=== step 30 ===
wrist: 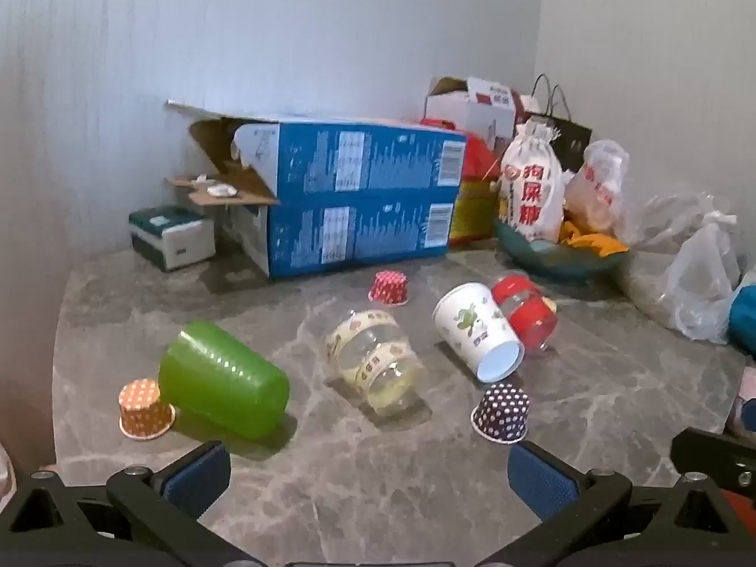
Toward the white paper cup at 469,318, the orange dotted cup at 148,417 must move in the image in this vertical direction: up.
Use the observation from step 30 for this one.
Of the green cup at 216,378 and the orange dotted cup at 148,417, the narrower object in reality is the orange dotted cup.
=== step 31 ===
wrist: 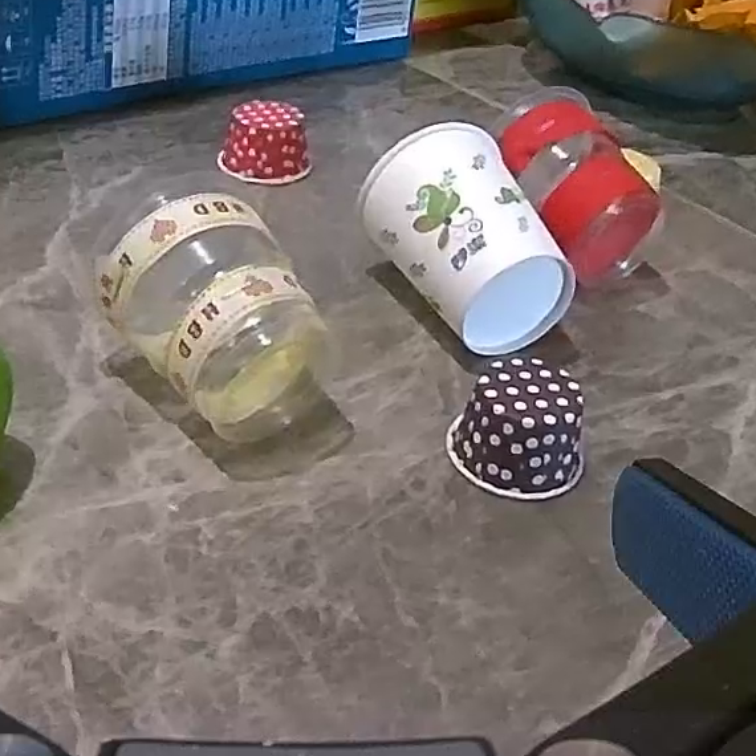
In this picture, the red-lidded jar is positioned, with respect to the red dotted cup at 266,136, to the right.
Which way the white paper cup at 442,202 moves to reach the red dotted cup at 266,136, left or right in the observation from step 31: left.
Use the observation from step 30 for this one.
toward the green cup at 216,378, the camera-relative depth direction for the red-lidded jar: closer
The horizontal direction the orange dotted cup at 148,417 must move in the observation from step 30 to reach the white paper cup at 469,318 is right.
